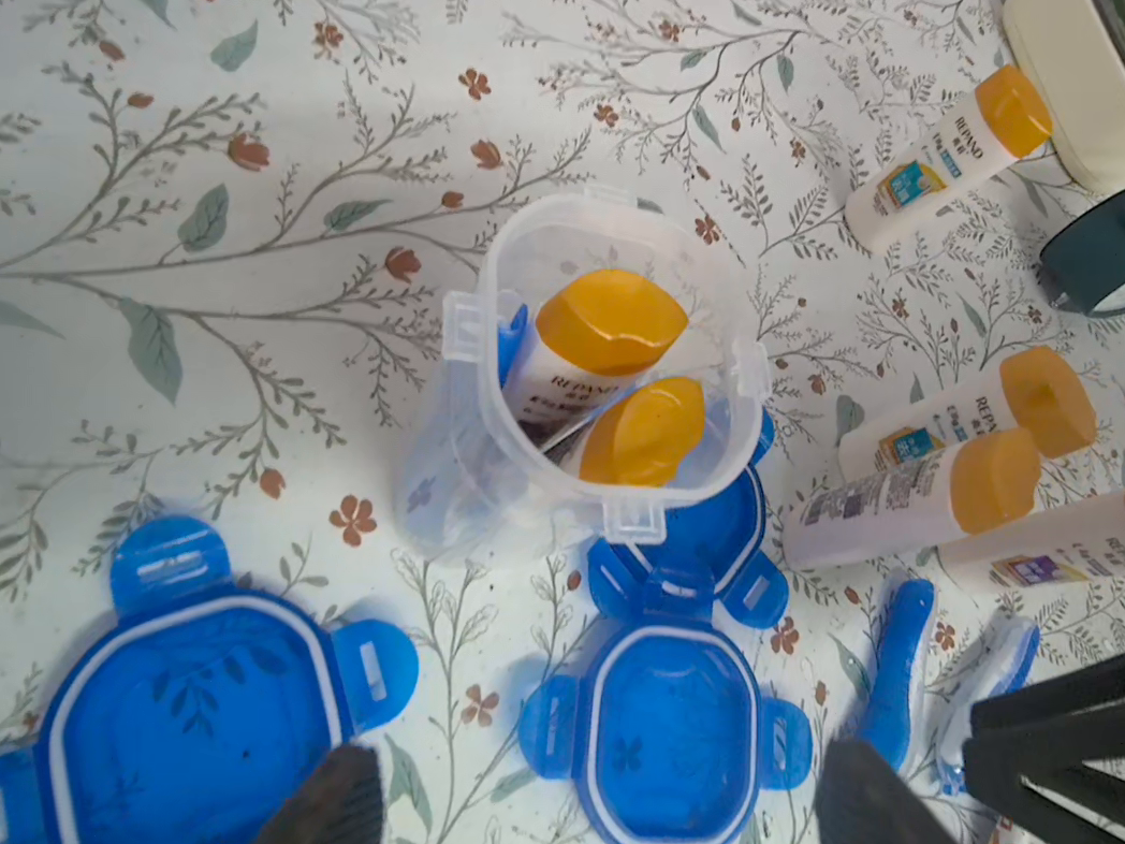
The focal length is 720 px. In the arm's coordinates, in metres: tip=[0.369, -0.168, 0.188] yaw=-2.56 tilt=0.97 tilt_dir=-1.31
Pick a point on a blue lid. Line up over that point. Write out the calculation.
Blue lid: at (201, 710)
Spot straight below the gripper: (399, 743)
Error right in the image ≈ -0.061 m
Error up in the image ≈ 0.009 m
Image right, in the arm's axes = (cos(yaw), sin(yaw)) = (cos(-2.56), sin(-2.56)) = (-0.836, -0.549)
Image up, in the arm's axes = (-sin(yaw), cos(yaw)) = (0.549, -0.836)
Move = error right * image right + error up * image up = -0.061 * (-0.836, -0.549) + 0.009 * (0.549, -0.836) = (0.056, 0.026) m
Target = tip + move = (0.369, -0.168) + (0.056, 0.026) = (0.425, -0.142) m
Distance to move = sqrt(0.056^2 + 0.026^2) = 0.062 m
Lined up to begin with (within 0.02 m)? 0.062 >= 0.02, so no
